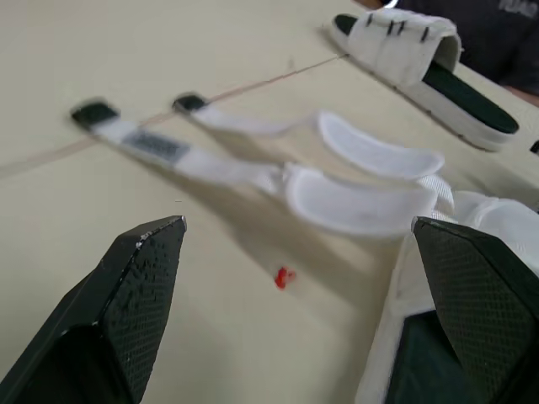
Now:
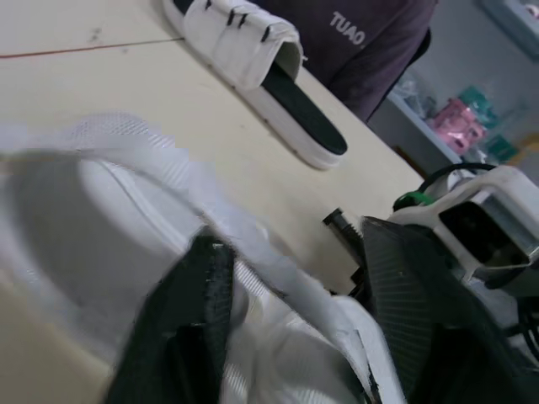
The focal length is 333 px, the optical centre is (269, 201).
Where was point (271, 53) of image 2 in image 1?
[431, 50]
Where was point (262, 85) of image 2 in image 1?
[423, 81]
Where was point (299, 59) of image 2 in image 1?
[457, 50]
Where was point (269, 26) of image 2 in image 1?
[427, 26]
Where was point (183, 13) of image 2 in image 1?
[346, 34]
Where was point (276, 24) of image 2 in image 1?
[434, 23]
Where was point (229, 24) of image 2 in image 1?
[389, 34]
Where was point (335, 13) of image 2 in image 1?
out of view
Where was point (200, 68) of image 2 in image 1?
[365, 76]
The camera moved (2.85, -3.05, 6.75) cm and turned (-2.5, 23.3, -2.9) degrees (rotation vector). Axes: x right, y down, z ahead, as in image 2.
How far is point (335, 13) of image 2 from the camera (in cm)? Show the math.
In image 1: out of view, so can't triangulate
Depth by eye ≈ 62.7 cm
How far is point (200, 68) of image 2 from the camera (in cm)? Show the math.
In image 1: (365, 76)
Lens distortion: small
Without the rotation = (365, 76) rotated by (2.5, -23.3, 2.9) degrees = (234, 65)
Shift in x = 234 - 200 = 34 px
Pixels from centre = 234 - 269 = -35 px
Depth = (focal length * move right - pixels from centre * move ahead) / shift = (333 * 2.85 - (-35) * 6.75) / 34 = (949.05 - (-236.25)) / 34 = 1185.3 / 34 = 34.9 cm
